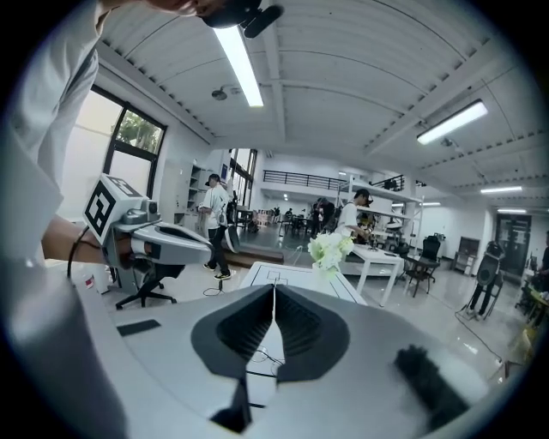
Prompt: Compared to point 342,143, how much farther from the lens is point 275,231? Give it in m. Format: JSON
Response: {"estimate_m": 1.90}

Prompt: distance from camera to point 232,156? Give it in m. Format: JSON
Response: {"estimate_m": 4.19}

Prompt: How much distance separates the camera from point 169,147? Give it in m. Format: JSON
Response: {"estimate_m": 1.81}

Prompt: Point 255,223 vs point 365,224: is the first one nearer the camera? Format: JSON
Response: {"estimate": false}

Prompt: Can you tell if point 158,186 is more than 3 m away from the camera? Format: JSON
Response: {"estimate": false}

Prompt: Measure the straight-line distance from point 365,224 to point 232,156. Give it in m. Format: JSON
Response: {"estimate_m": 4.57}

